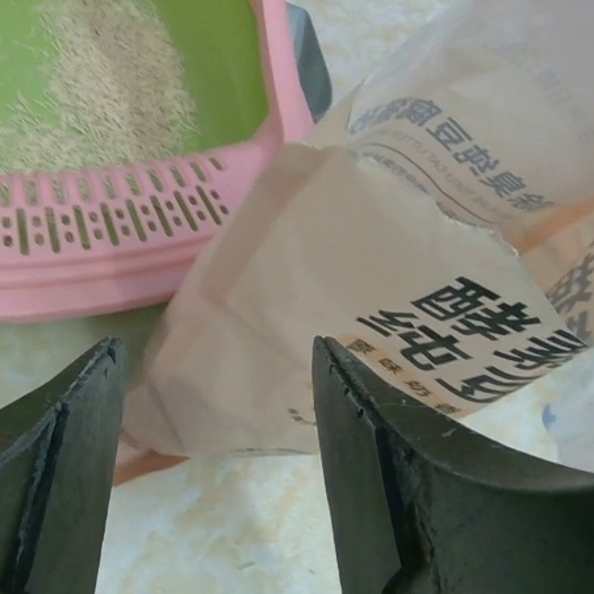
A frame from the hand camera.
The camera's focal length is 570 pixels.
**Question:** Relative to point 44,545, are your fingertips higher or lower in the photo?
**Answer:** Higher

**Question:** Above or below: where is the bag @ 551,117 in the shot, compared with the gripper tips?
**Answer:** Above

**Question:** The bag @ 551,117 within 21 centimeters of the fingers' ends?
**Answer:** Yes

